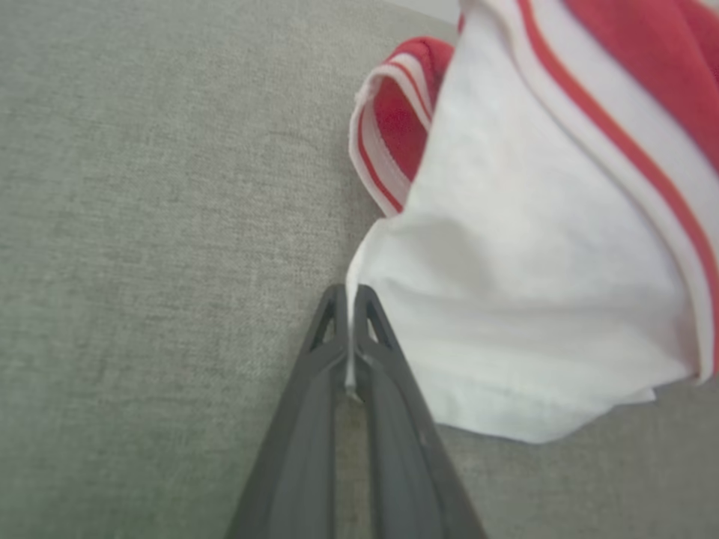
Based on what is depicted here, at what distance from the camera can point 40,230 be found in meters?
0.092

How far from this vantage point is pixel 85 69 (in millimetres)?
125

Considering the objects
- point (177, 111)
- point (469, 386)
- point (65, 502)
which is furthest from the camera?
point (177, 111)

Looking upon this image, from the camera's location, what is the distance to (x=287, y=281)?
0.107 meters

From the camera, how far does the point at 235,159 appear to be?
12.3 cm

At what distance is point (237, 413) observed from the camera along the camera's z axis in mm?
88

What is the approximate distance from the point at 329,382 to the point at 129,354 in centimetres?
5.3

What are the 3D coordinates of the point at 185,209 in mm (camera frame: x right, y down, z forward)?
(-53, -18, 108)

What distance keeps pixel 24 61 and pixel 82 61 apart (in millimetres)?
19

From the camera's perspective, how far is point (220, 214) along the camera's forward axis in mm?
111

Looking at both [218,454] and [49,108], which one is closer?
[218,454]

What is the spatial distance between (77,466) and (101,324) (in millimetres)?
32

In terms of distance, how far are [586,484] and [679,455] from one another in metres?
0.044

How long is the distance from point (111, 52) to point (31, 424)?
0.137m

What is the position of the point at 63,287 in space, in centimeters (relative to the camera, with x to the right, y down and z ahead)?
(-7.5, 0.5, 8.8)

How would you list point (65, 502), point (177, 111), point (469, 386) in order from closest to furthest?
point (65, 502) < point (469, 386) < point (177, 111)

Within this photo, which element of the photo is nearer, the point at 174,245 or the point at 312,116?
the point at 174,245

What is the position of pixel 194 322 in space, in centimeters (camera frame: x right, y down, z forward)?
(-4.3, 1.4, 9.4)

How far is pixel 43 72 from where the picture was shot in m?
0.119

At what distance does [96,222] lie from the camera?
98 mm

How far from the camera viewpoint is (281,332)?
0.328 feet

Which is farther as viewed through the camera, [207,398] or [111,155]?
[111,155]
